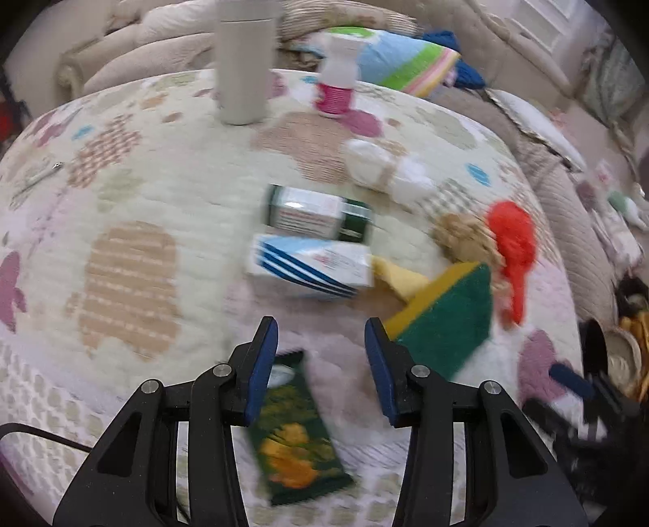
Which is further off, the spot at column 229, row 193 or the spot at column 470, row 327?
the spot at column 229, row 193

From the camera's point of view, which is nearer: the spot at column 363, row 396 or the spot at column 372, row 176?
the spot at column 363, row 396

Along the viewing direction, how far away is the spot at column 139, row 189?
about 18.0 centimeters

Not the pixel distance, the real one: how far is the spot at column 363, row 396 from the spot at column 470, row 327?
about 8.0 centimeters

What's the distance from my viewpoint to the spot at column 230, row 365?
about 7.9 centimeters

